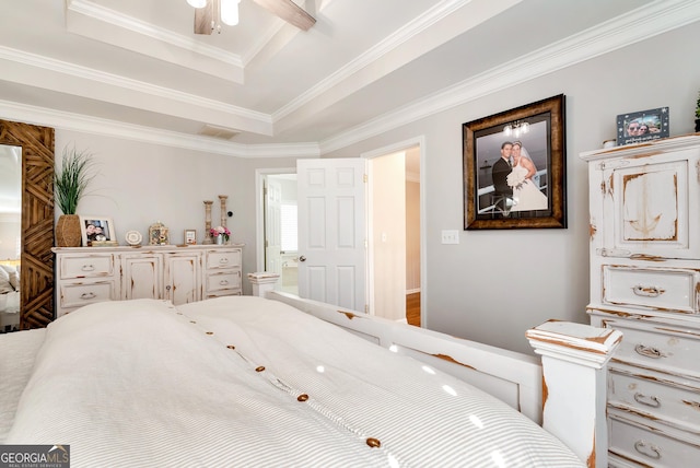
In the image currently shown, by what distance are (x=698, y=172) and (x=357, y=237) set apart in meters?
2.61

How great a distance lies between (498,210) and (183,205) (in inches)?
132

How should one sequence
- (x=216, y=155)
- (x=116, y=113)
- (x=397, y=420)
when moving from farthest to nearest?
(x=216, y=155), (x=116, y=113), (x=397, y=420)

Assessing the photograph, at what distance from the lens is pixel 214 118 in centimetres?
338

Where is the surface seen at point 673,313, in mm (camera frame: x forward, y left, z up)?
(1413, -1404, -345)

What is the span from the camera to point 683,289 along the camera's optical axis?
4.60 ft

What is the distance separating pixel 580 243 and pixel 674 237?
0.58m

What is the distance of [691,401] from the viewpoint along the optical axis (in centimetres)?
135

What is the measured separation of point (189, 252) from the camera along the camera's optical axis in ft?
11.2

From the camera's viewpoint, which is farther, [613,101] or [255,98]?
[255,98]

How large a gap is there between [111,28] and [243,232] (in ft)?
7.91

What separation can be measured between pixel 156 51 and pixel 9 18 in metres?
0.82

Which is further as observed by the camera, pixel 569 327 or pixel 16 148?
pixel 16 148

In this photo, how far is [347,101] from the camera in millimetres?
2883

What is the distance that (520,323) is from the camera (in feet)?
7.50

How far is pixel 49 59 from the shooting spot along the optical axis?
2562mm

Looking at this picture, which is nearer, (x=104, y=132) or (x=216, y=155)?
(x=104, y=132)

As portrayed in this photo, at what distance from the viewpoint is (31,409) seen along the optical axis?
710mm

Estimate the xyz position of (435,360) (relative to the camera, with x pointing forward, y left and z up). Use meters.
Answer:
(1.12, -0.30, -0.44)

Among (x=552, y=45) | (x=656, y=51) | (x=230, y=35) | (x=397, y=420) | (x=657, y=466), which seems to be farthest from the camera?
(x=230, y=35)

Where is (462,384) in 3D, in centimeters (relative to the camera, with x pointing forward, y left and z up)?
(86, -30, -40)

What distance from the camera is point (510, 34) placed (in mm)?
1956

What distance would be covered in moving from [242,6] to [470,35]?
1.52 metres
